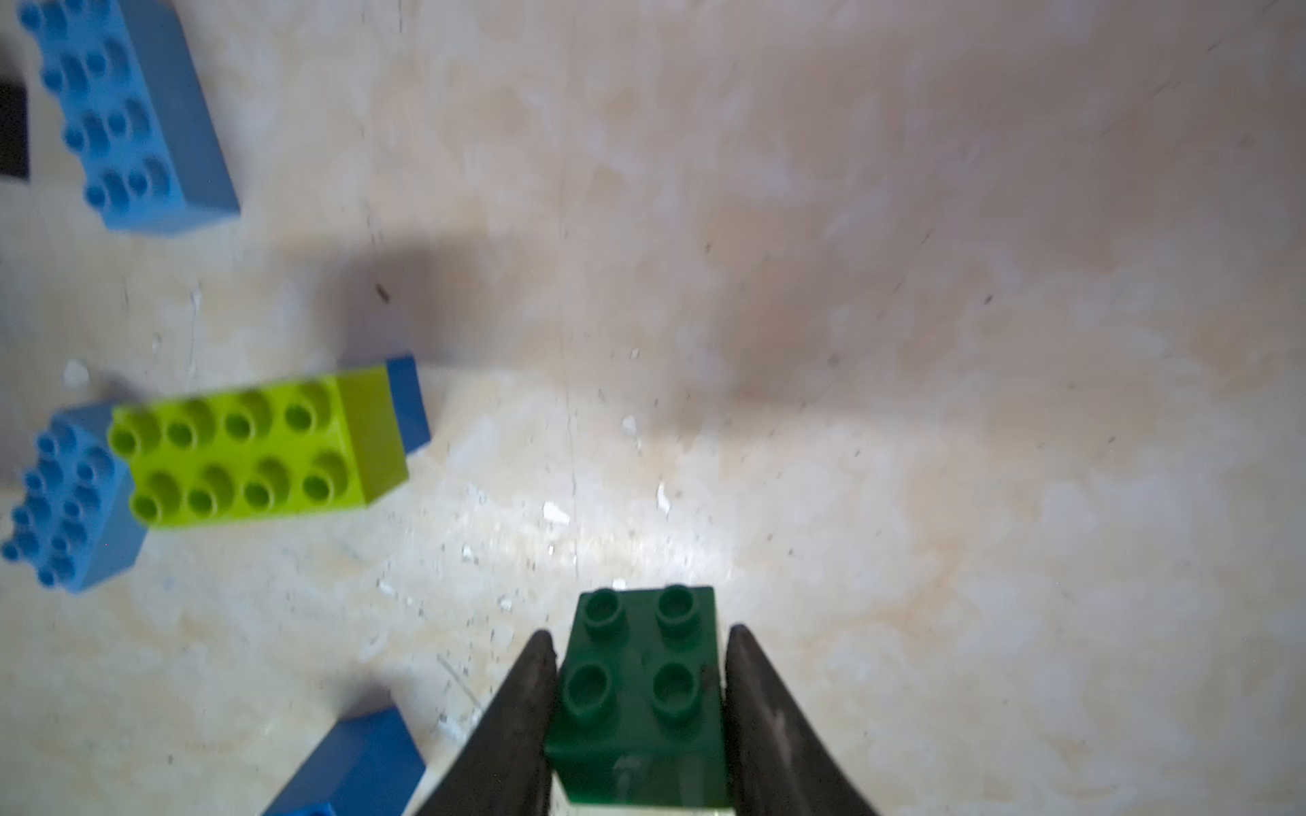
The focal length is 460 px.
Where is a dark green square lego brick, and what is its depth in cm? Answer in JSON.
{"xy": [632, 743], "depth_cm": 7.3}
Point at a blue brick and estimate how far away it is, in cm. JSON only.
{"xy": [360, 774], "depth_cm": 17.0}
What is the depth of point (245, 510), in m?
0.12
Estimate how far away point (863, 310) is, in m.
0.15
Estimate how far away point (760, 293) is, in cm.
15.1
